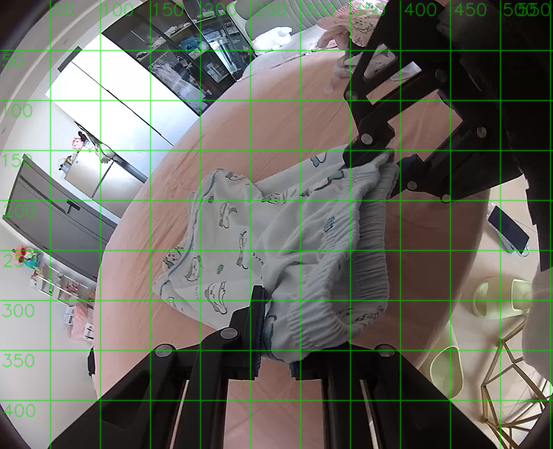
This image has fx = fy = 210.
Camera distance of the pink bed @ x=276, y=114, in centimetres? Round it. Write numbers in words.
Forty-six centimetres.
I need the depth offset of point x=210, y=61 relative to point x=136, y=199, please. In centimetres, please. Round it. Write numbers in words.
Forty-one centimetres.
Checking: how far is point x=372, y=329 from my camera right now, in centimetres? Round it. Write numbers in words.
Fifteen centimetres.
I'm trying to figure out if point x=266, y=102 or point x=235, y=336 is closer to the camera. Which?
Point x=235, y=336.
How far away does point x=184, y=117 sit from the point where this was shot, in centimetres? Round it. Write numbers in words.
One hundred fifty-nine centimetres.
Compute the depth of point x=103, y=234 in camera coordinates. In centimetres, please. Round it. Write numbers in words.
One hundred eighty-eight centimetres.
